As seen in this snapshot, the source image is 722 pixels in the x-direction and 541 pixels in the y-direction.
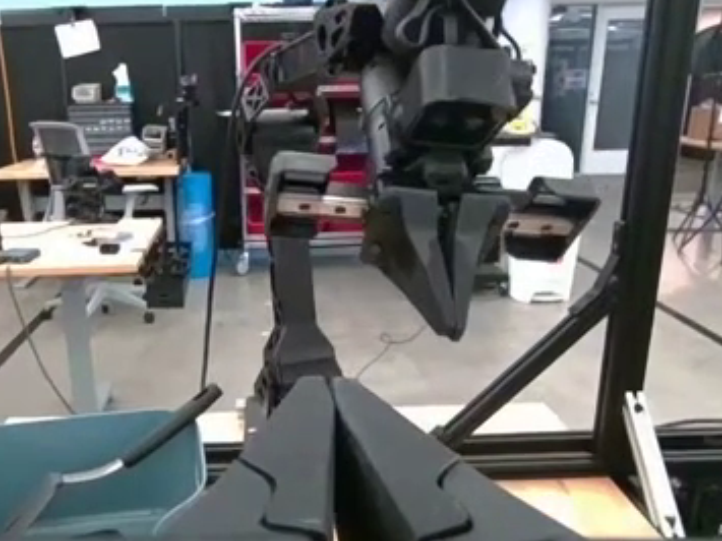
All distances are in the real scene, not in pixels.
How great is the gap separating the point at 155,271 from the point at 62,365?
1.081m

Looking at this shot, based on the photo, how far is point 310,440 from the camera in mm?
80

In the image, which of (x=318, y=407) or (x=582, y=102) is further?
(x=582, y=102)

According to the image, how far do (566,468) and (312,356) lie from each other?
1.101 feet

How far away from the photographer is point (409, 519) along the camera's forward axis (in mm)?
63

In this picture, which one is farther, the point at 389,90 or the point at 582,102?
the point at 582,102

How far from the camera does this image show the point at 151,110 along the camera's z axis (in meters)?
4.699

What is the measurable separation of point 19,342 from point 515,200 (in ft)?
11.196

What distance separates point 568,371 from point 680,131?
2.568 m

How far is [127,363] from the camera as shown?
3074mm

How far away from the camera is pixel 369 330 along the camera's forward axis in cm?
359.9

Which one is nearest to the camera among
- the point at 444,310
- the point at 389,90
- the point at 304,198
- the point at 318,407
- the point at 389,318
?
the point at 318,407

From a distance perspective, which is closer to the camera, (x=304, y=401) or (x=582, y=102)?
(x=304, y=401)

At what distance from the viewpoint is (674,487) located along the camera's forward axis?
799 millimetres

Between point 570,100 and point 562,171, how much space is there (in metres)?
1.633

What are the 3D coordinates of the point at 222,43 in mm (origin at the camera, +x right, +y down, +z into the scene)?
(-980, -1591, 4594)

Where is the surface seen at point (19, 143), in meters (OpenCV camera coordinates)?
(-2.504, -0.939, 4.565)

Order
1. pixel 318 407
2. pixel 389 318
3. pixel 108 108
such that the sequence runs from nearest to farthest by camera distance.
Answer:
1. pixel 318 407
2. pixel 389 318
3. pixel 108 108

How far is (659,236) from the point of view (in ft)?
2.349

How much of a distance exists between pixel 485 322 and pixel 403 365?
0.746 metres

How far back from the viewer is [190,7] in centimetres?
455.9

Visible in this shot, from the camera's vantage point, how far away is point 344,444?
0.278 ft

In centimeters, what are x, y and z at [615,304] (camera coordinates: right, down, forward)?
(26.4, 3.7, 73.5)
